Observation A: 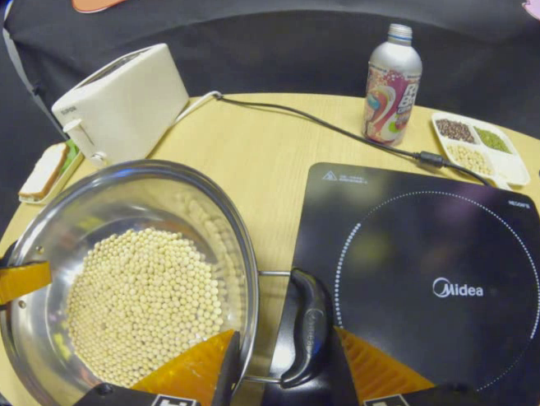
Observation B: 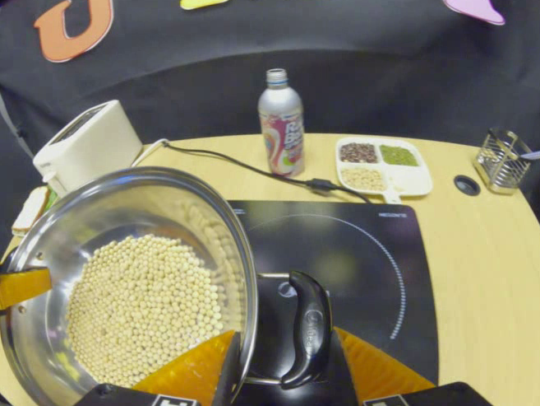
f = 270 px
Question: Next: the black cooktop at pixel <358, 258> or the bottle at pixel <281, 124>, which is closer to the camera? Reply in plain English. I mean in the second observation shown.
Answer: The black cooktop at pixel <358, 258> and the bottle at pixel <281, 124> differ in depth, and the closer of them is the black cooktop.

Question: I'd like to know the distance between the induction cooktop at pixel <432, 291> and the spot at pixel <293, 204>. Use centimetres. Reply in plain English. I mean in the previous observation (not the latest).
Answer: A straight line from the induction cooktop at pixel <432, 291> to the spot at pixel <293, 204> would be 18.8 centimeters long.

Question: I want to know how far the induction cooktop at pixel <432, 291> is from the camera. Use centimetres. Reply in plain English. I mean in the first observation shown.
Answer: The camera sees the induction cooktop at pixel <432, 291> at a depth of 17.0 centimeters.

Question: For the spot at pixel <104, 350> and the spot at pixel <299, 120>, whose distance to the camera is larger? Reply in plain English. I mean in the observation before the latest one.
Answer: Comparing the spot at pixel <104, 350> with the spot at pixel <299, 120>, the object at greater depth is the spot at pixel <299, 120>.

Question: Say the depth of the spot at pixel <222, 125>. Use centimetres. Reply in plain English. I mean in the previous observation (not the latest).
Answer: The z-distance from the camera to the spot at pixel <222, 125> is 44.5 centimeters.

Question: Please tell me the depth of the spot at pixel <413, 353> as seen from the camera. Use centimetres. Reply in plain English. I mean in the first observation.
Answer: Measured from the camera, the spot at pixel <413, 353> is 14.0 centimeters away.

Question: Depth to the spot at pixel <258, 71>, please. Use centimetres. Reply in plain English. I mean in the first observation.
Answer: The estimated depth of the spot at pixel <258, 71> from the camera is 55.1 centimeters.

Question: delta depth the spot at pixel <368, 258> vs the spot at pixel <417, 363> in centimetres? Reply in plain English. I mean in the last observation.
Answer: Taking the spot at pixel <417, 363> as the reference, the spot at pixel <368, 258> is farther away by 9.7 centimeters.

